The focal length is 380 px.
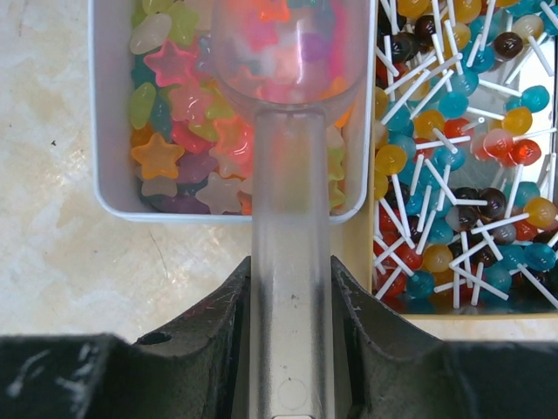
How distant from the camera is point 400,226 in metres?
0.174

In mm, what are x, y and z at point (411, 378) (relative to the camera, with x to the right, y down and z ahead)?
(16, 20, 43)

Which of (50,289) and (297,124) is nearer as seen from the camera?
(297,124)

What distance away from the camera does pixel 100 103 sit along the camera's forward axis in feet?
0.457

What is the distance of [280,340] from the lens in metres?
0.102

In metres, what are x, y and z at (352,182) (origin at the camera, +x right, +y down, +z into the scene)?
(0.029, -0.010, 0.144)

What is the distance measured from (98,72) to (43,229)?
0.100 m

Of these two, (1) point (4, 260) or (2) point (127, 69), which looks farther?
(1) point (4, 260)

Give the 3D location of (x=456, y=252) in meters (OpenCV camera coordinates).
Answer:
(0.089, 0.022, 0.183)

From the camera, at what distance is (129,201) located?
6.23 inches

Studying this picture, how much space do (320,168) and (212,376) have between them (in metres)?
0.079

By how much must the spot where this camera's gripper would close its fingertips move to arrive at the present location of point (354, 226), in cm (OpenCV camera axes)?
(2.8, -1.4, 1.9)

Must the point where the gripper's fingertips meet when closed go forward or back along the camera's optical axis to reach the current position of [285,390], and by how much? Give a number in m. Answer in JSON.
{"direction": "back", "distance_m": 0.052}

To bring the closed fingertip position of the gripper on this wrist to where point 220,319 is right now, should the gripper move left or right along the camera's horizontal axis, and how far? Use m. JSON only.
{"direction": "left", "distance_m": 0.020}

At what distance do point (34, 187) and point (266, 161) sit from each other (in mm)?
139

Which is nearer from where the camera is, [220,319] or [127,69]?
[220,319]

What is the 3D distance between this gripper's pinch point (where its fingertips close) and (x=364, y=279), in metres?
0.031

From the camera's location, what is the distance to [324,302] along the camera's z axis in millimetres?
108

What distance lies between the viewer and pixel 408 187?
177 millimetres

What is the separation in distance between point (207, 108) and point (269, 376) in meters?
0.121

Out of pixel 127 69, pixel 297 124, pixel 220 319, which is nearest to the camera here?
pixel 220 319

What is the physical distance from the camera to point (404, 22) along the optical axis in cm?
17.6

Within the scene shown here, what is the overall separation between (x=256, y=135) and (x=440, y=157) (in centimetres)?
10.4

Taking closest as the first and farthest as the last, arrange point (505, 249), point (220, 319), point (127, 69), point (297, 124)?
1. point (220, 319)
2. point (297, 124)
3. point (127, 69)
4. point (505, 249)

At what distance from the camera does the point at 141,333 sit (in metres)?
0.199

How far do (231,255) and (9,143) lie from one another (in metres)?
0.123

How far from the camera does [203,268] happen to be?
0.199 metres
